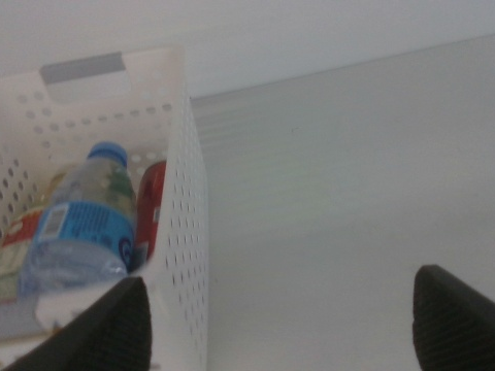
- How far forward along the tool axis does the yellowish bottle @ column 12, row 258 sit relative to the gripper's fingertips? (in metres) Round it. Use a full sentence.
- The approach-axis offset between the TCP and the yellowish bottle @ column 12, row 258 is 0.19 metres.
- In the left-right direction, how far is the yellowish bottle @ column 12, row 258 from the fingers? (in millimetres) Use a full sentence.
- The off-center distance of the yellowish bottle @ column 12, row 258 from the gripper centerline is 184 millimetres to the left.
